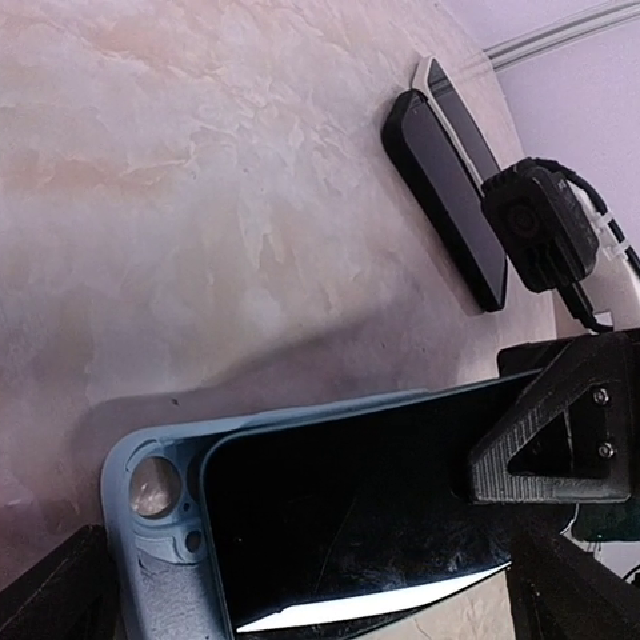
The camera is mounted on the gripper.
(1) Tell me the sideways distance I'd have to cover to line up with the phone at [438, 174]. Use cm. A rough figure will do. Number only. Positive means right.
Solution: 8
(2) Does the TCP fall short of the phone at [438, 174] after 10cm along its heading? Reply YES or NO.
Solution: YES
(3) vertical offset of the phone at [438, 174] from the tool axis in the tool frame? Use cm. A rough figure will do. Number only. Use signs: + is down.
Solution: -5
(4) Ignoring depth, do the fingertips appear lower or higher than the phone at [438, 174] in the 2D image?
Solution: lower
